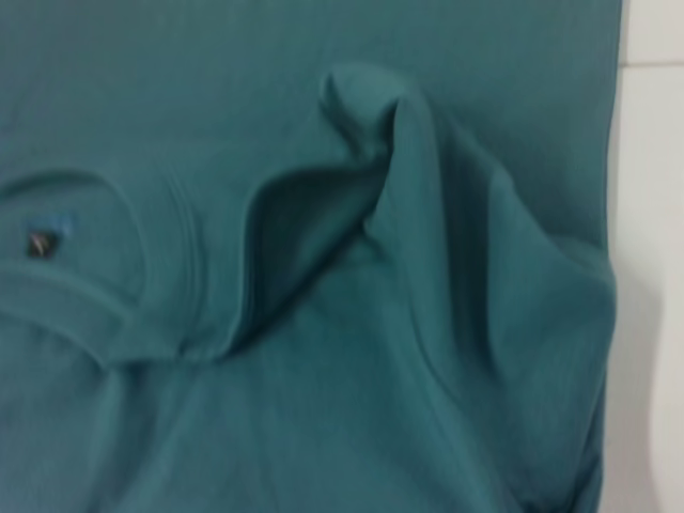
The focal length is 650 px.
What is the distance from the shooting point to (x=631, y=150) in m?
0.28

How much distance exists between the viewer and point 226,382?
0.27 meters

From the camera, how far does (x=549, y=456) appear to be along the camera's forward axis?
0.23 meters

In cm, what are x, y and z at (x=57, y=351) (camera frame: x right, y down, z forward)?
(-13.4, 4.2, 30.1)

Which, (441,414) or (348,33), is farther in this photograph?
(348,33)

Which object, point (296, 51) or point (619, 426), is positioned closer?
point (619, 426)

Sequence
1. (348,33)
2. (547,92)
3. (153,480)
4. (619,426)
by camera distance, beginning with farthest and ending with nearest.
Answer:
(348,33) → (547,92) → (153,480) → (619,426)

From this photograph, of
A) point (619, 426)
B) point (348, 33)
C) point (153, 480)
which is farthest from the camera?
point (348, 33)

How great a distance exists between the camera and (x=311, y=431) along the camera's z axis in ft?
0.81

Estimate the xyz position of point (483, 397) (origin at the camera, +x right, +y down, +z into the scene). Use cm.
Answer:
(5.0, 5.1, 23.9)

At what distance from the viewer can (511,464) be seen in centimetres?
22.7

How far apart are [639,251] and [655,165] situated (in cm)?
4.2

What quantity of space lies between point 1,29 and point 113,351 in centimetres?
27.9

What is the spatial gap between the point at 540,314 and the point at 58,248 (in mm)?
239

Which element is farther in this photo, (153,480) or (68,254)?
(68,254)

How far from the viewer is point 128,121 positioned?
36.4 cm

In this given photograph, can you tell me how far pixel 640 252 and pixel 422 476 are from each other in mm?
120

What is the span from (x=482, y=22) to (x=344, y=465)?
8.98 inches

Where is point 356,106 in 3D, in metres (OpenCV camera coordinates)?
(0.003, -0.060, 0.253)

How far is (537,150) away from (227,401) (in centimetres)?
17.1

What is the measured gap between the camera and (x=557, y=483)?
0.22 m

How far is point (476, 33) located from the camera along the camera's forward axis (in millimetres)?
329

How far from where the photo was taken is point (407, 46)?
337mm
